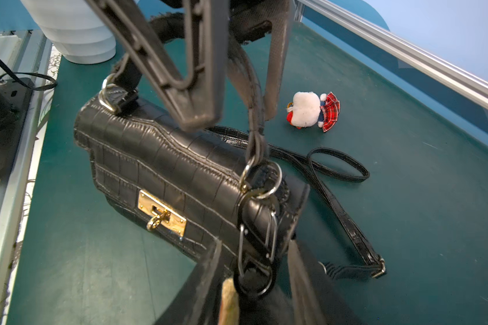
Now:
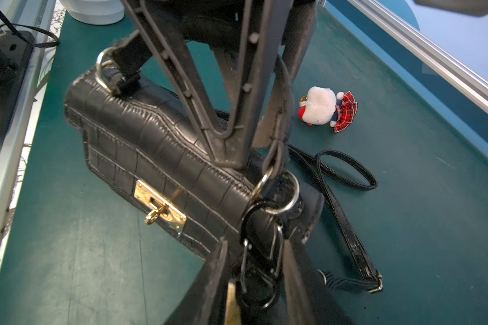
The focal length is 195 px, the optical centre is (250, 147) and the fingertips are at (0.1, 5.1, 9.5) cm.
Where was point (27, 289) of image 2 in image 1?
[38, 317]
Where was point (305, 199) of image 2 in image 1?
[291, 187]
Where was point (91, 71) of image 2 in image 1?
[95, 98]
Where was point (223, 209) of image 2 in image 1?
[217, 204]
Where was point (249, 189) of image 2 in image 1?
[239, 181]
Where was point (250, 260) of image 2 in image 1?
[247, 252]
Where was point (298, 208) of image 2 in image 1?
[284, 194]
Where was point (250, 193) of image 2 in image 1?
[239, 185]
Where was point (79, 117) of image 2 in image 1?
[87, 138]
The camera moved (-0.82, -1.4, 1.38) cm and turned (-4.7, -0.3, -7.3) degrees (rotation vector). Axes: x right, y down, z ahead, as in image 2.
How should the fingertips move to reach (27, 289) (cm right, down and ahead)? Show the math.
Match in image 1: (38, 317)
Lens distortion: small
With the camera's turn undone = (38, 317) rotated by (4.7, 0.3, 7.3) degrees = (35, 264)
Parallax in y = 264 - 289 = -25 px
Pixels from centre = 264 - 147 = 117 px
Depth = (focal length * move down - pixels from centre * move ahead) / parallax = (195 * (-1.4) - 117 * 1.38) / (-25) = (-273 - 161.46) / (-25) = -434.46 / (-25) = 17.4 cm
Right of the camera ≈ -19.9 cm
Down from the camera ≈ 11.8 cm
From the fingertips = (right, down, depth) - fingertips = (-19.9, 11.8, 17.4) - (0.1, 5.1, 9.5) = (-20.0, 6.7, 7.9) cm
Would the fingertips close on that exact spot? no
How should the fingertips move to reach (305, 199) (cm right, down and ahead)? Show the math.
Match in image 1: (291, 187)
Lens distortion: small
With the camera's turn undone = (291, 187) rotated by (4.7, 0.3, 7.3) degrees = (287, 176)
Parallax in y = 176 - 199 = -23 px
Pixels from centre = 176 - 147 = 29 px
Depth = (focal length * move down - pixels from centre * move ahead) / parallax = (195 * (-1.4) - 29 * 1.38) / (-23) = (-273 - 40.02) / (-23) = -313.02 / (-23) = 13.6 cm
Right of the camera ≈ 3.8 cm
Down from the camera ≈ 3.4 cm
From the fingertips = (right, down, depth) - fingertips = (3.8, 3.4, 13.6) - (0.1, 5.1, 9.5) = (3.7, -1.7, 4.1) cm
Would the fingertips close on that exact spot? no
